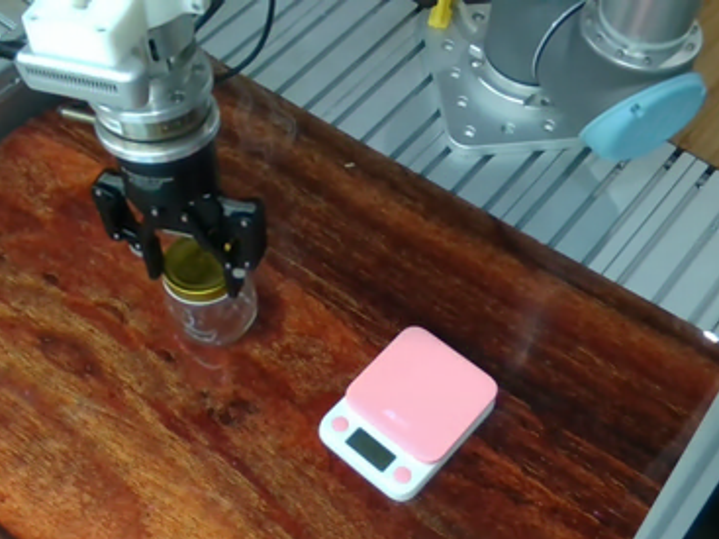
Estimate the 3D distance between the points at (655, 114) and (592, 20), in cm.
10.5
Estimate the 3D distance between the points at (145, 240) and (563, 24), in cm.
46.4
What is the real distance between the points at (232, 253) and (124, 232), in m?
0.096
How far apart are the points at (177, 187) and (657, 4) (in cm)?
43.7
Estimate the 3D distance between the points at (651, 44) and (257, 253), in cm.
39.7
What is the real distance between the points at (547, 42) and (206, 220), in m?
0.418
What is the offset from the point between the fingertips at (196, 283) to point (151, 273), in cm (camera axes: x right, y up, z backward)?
-3.8, 0.8, 0.7
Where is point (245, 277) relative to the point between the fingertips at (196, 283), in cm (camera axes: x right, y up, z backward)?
4.6, 0.3, 2.4
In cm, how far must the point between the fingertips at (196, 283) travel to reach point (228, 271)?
5.5
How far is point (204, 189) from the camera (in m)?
0.679
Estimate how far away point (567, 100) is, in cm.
89.6
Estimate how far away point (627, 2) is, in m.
0.781
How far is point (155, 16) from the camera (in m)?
0.565
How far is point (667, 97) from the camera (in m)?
0.830
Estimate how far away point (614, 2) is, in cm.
79.3
